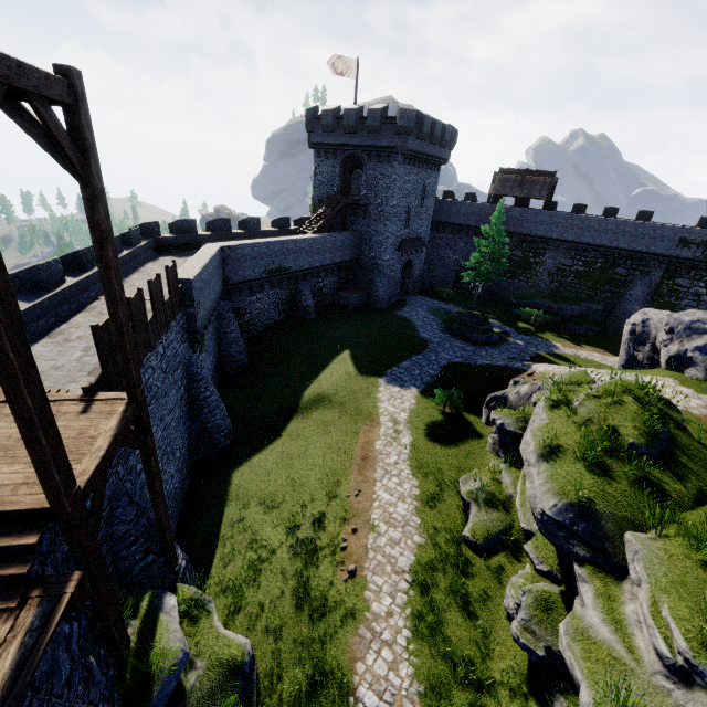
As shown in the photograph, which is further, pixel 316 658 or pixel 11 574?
pixel 316 658

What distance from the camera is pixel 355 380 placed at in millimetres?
22531

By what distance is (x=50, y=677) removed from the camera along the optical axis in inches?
205

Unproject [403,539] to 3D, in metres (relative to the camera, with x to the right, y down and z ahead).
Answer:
(1.76, 6.51, 12.37)

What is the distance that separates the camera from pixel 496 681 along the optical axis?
8680mm

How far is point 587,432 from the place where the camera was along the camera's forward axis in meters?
11.0

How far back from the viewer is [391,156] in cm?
3128

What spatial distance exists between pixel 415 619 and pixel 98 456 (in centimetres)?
927

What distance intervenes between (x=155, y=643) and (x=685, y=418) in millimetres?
18597

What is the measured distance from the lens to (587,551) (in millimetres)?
8523

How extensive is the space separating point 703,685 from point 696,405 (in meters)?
13.2

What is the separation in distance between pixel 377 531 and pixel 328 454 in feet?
18.0

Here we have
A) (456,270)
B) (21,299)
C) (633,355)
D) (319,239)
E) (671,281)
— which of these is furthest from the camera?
(456,270)

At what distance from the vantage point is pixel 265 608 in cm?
1095

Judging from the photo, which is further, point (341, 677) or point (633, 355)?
point (633, 355)

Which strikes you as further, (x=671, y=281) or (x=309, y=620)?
(x=671, y=281)

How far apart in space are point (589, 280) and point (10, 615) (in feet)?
150

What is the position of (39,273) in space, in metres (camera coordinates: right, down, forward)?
(-10.83, -2.76, 12.18)

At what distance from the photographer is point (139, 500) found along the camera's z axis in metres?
10.1

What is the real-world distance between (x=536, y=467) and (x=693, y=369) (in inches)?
526

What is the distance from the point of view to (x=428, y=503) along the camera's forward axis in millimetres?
13875

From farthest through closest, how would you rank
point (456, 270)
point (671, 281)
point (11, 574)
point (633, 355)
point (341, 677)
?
point (456, 270), point (671, 281), point (633, 355), point (341, 677), point (11, 574)

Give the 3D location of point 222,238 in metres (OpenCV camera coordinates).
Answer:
(-10.05, -8.86, 27.14)
